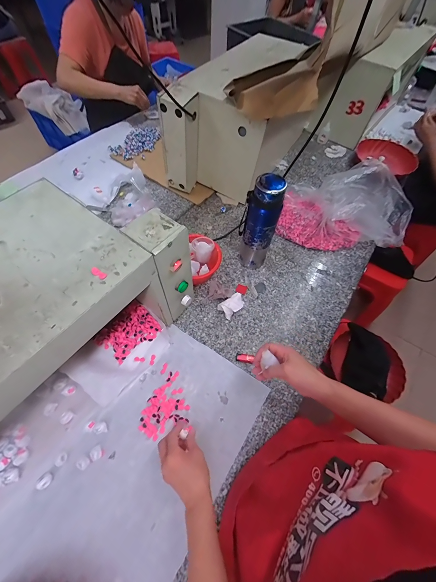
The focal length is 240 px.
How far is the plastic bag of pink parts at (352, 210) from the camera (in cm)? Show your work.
Opposite edges: (279, 217), (412, 209)
Physical size ≈ 43.5 cm
Apparent size = √((412 − 279)² + (217 − 209)²) = 133 px
Distance = focal length × physical size / apparent size = 240 × 43.5 / 133 = 78.5 cm
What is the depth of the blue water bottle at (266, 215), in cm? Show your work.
Opposite edges: (271, 173), (252, 269)
Physical size ≈ 25.5 cm
Apparent size = √((271 − 252)² + (269 − 173)²) = 98 px
Distance = focal length × physical size / apparent size = 240 × 25.5 / 98 = 62.4 cm
